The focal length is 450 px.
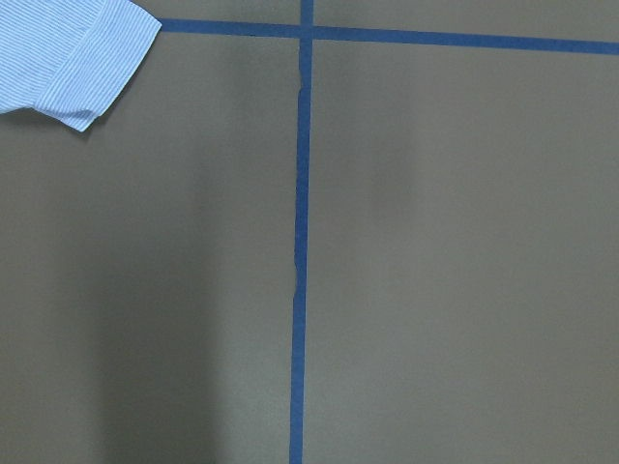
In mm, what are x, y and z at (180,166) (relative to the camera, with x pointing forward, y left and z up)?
(339, 99, 48)

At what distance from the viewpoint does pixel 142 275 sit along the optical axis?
33.7 cm

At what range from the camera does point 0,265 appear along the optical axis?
33.0cm

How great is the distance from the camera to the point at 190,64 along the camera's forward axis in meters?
0.340

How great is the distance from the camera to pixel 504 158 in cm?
35.6

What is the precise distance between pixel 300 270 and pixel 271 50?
17.0cm

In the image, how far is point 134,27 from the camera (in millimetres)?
335

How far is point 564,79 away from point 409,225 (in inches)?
6.83

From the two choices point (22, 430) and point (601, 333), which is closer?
point (22, 430)

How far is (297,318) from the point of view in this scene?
0.345 metres

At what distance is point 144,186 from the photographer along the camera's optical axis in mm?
337

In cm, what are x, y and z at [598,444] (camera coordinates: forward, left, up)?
(36.1, -23.3, -17.4)

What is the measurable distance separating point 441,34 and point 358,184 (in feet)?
0.446

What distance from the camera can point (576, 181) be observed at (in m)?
0.360

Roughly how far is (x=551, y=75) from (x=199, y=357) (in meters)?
0.355

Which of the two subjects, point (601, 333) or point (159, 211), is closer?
point (159, 211)

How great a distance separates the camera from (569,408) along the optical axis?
0.359 meters

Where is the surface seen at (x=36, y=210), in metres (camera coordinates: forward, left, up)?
(0.332, 0.204, 0.015)

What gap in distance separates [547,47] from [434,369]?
0.273 meters

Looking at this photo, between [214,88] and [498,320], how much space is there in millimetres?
287
